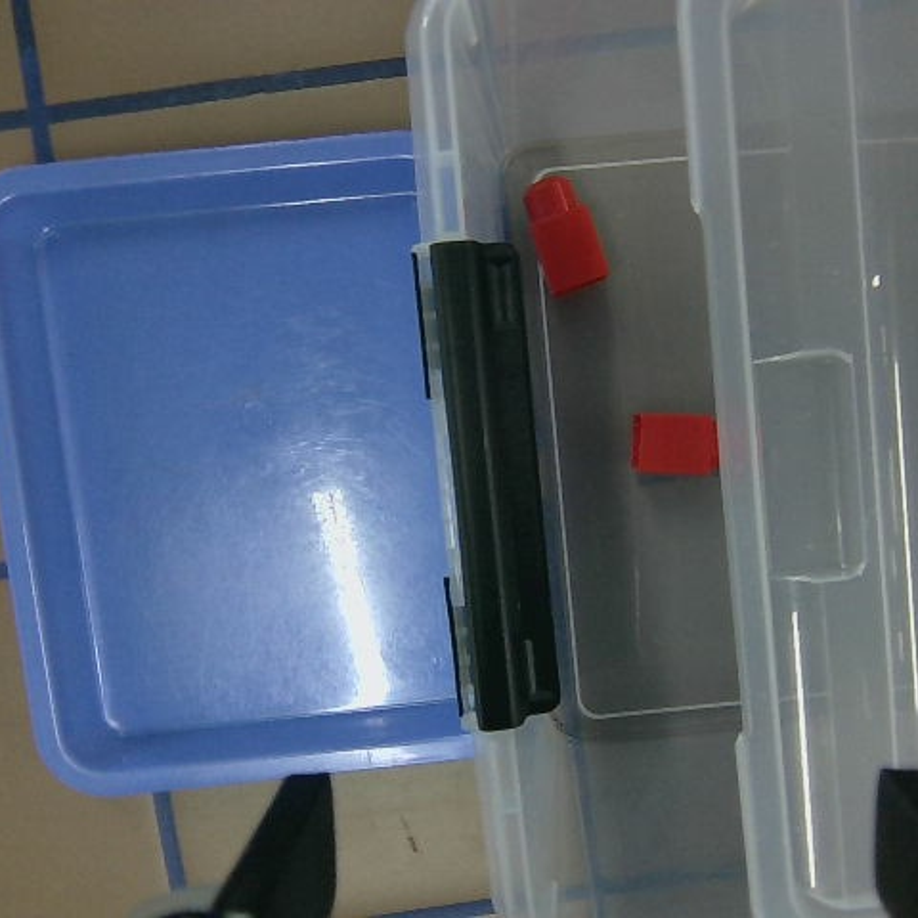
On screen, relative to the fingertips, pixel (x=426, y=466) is higher.
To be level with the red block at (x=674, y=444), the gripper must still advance 30.0 cm.
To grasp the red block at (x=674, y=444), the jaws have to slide right.
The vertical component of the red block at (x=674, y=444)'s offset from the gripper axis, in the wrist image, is 3.6 cm up.
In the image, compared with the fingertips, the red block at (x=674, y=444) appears higher.
